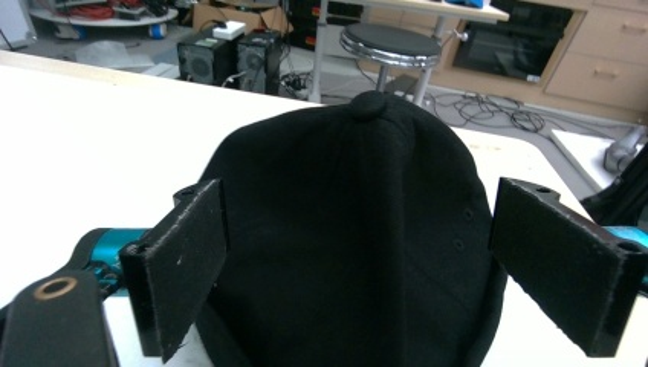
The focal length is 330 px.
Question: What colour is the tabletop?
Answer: The tabletop is white.

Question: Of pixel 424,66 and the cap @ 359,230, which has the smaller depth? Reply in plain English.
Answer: The cap @ 359,230 sits closer.

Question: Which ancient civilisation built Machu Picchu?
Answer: Machu Picchu was built by the Inca.

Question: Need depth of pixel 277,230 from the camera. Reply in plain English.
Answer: Close to 15.4 centimetres.

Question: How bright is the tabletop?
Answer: Very bright, nearly washed out.

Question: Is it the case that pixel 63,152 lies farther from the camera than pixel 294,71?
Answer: no

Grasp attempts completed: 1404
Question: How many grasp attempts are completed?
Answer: 1404 grasp attempts have been completed.

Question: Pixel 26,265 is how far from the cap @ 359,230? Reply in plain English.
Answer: Around 18.6 centimetres, point to point.

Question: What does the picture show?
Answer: A black cap sits between two dark gripper jaws over a pale table, with a stool, cables and equipment in the room behind.

